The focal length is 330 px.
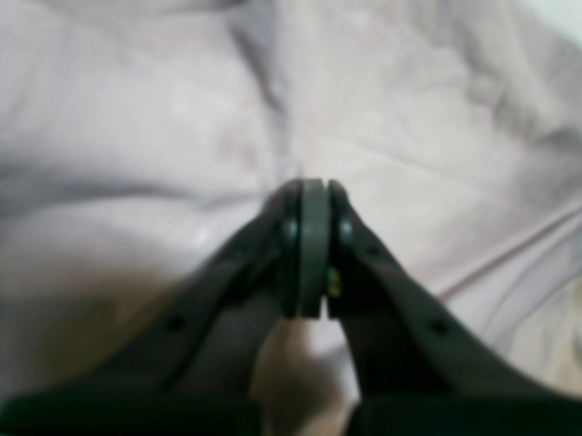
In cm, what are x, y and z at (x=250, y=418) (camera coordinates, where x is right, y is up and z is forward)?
(-0.5, -2.4, 4.0)

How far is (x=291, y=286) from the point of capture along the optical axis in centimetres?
10.2

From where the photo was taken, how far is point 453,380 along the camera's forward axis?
0.166ft

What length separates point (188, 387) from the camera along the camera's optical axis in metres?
0.056

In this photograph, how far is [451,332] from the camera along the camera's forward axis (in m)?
0.061

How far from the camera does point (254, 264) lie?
0.085 m

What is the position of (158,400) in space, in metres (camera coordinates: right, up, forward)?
(-0.016, -0.022, 0.040)

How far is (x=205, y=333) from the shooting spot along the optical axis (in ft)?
0.207

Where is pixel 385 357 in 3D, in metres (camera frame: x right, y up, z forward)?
(0.021, -0.031, 0.072)

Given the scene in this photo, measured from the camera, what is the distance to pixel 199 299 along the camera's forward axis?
0.071m

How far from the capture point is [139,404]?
0.130ft

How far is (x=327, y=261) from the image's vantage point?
9.7cm
